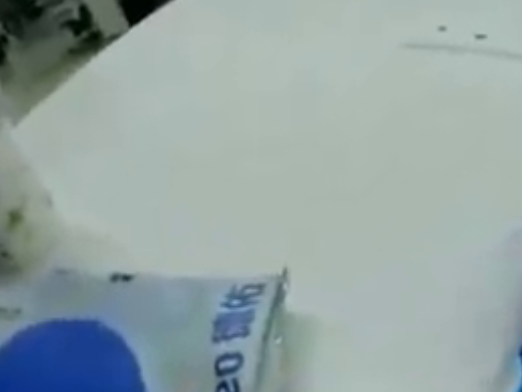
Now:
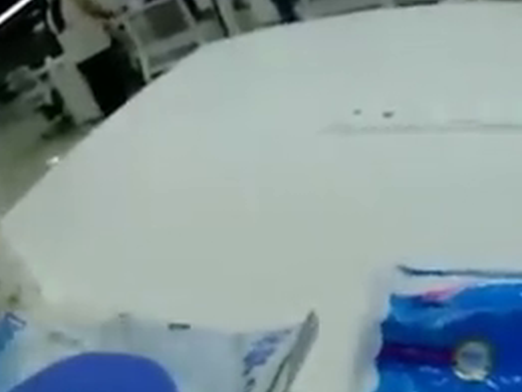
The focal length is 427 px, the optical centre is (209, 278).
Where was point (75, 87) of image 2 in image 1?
[104, 2]
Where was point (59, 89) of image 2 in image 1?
[87, 4]
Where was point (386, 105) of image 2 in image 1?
[474, 28]
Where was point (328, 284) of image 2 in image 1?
[438, 226]
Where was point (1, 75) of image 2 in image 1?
out of view
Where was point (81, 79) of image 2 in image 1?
out of view
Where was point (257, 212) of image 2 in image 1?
[334, 125]
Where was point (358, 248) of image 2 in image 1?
[470, 184]
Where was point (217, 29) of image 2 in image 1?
out of view
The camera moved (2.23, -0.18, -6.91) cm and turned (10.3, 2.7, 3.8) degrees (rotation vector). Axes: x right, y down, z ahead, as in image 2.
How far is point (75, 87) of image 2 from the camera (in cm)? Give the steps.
In image 1: (104, 2)
Lens distortion: too large to triangulate
Depth ≈ 327.7 cm
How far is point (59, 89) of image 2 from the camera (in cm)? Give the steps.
In image 1: (87, 4)
Lens distortion: too large to triangulate
Depth ≈ 337.5 cm
